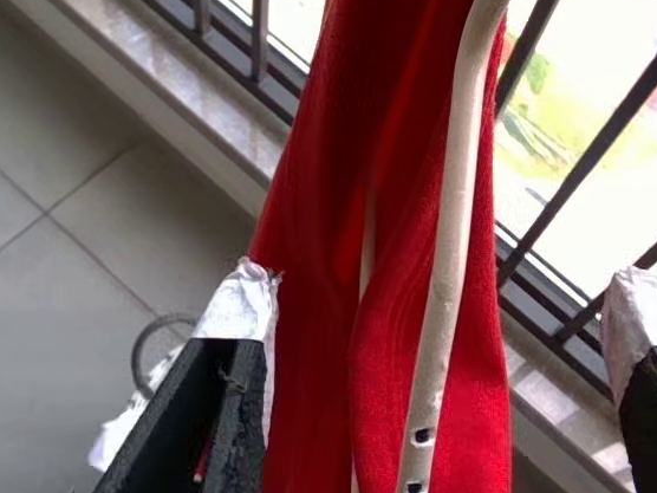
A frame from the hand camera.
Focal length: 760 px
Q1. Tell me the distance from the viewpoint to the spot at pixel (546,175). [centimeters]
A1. Its depth is about 99.8 cm.

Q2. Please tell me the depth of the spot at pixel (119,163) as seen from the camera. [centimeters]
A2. Somewhere near 155.7 cm.

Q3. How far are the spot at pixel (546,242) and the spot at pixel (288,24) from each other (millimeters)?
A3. Somewhere around 518 mm.

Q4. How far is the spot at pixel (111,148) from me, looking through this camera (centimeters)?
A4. Looks like 157.1 cm.

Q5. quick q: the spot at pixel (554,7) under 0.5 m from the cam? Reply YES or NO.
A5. NO

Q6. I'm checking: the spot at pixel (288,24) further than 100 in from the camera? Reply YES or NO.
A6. NO

